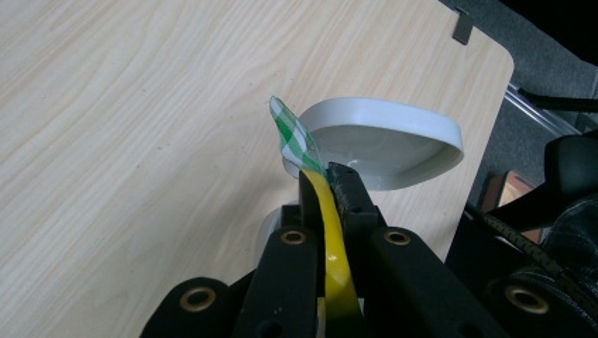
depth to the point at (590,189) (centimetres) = 33
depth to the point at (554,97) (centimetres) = 116
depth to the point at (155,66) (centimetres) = 28
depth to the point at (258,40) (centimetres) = 31
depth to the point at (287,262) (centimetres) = 6
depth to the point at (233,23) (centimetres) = 31
